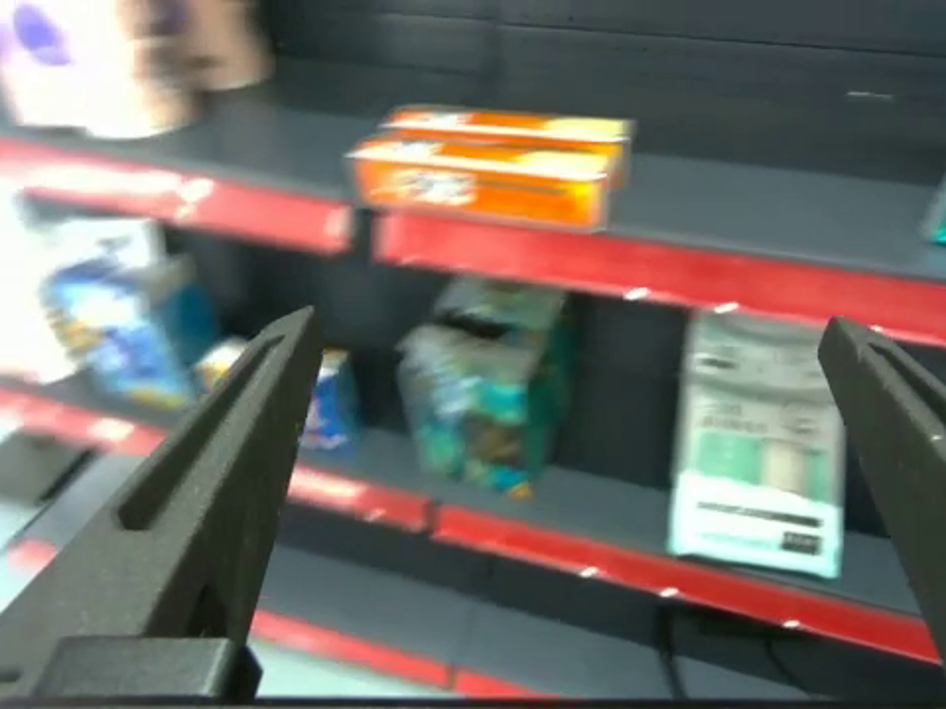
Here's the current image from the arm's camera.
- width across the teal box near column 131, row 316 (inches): 8.4
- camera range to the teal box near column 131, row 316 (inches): 29.4
